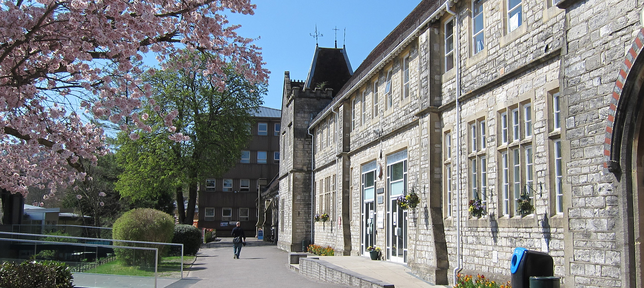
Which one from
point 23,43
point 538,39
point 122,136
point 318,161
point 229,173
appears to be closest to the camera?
point 23,43

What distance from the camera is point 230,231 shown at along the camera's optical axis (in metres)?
53.6

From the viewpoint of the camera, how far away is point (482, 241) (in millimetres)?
11430

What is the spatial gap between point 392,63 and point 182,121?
21.5 meters

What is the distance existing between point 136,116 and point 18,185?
15.0 feet

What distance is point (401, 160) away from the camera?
16.5 metres

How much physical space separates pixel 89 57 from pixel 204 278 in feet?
32.6

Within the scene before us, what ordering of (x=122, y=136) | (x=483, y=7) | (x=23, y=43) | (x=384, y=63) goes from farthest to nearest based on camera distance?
(x=122, y=136)
(x=384, y=63)
(x=483, y=7)
(x=23, y=43)

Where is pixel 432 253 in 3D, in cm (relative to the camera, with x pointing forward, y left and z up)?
(1329, -254, -252)

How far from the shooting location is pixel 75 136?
29.6 ft

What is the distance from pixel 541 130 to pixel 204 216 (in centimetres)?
4690

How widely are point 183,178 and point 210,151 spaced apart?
2552mm

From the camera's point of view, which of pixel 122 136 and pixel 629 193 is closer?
pixel 629 193

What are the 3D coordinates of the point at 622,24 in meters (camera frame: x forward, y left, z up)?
(7.55, -3.95, 1.56)

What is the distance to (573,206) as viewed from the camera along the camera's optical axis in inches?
324

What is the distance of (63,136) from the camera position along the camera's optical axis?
28.0 feet

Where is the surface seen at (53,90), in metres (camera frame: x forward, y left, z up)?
(8.14, 3.80, 0.76)

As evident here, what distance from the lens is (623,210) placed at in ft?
24.0

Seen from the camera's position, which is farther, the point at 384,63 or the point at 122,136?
the point at 122,136

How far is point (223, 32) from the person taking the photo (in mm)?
9641

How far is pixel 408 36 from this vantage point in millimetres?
15336

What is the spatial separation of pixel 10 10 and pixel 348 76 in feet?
88.8

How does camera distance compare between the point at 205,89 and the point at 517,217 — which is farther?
the point at 205,89
